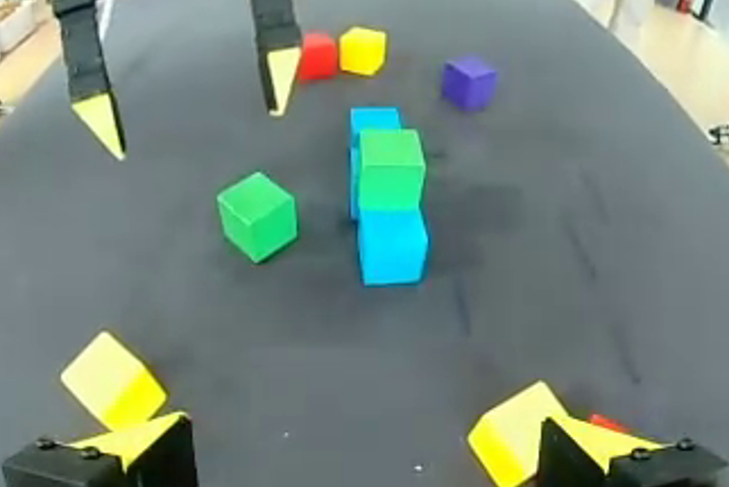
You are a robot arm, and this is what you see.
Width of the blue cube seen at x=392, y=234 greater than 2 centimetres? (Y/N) Y
